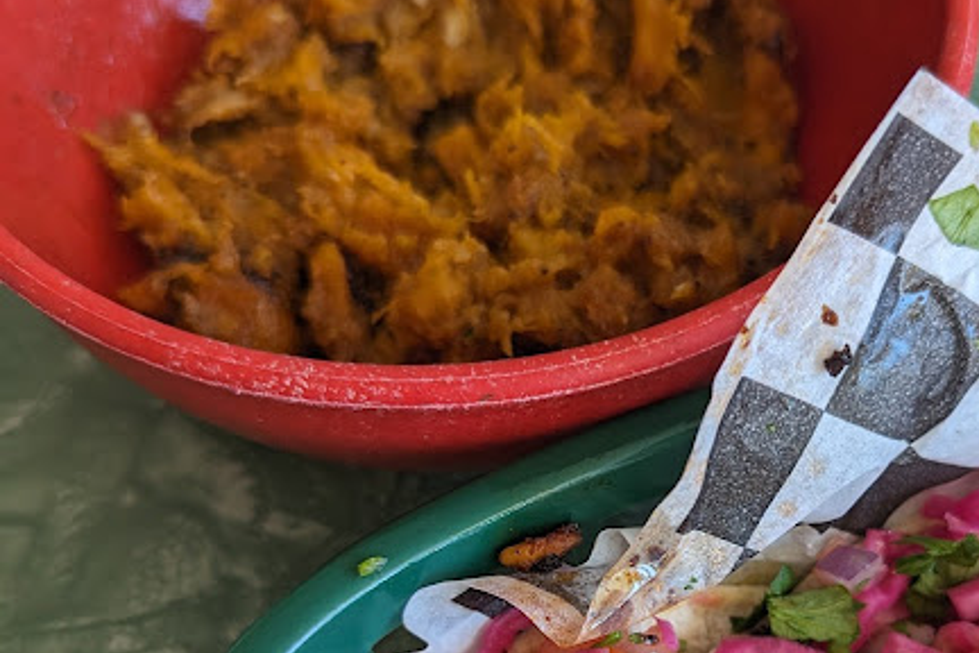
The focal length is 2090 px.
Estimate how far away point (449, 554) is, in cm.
25.2
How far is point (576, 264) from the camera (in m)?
0.270
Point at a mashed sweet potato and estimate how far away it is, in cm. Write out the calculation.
Location: (470, 134)
Opposite edges: (123, 216), (789, 53)
Apparent size = √((789 - 123)² + (216 - 53)²) = 686 px
True size ≈ 9.2 cm
Distance from the camera = focal length · true size / apparent size = 2090 · 9.2 / 686 = 28.0 cm
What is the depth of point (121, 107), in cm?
28.6
